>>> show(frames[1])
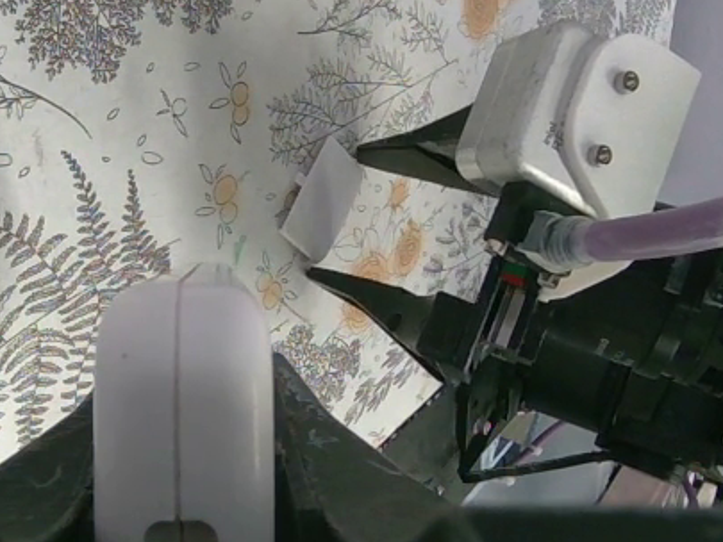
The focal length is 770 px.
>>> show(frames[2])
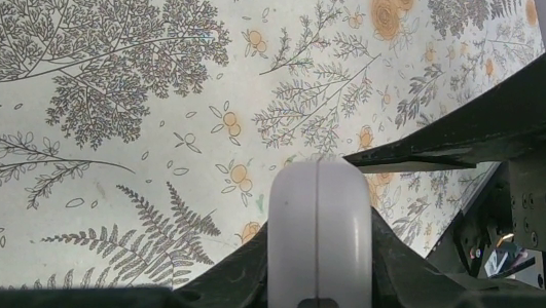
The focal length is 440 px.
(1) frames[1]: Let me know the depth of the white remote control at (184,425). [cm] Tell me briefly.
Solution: About 6.5 centimetres from the camera.
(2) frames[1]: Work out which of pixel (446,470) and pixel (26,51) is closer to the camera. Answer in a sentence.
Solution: That would be pixel (26,51).
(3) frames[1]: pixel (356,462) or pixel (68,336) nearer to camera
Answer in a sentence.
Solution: Pixel (356,462) is nearer the lens.
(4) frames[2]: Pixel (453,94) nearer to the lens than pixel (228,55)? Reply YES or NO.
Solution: NO
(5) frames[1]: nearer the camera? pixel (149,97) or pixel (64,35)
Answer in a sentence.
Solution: Pixel (64,35) is closer.
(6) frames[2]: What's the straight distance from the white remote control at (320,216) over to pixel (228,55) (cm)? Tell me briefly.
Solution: Best guess: 24.7 centimetres.
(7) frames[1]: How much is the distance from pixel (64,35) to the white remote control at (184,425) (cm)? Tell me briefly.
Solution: ~18.8 centimetres
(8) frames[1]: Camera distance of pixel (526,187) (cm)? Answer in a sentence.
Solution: That's 20.4 centimetres.
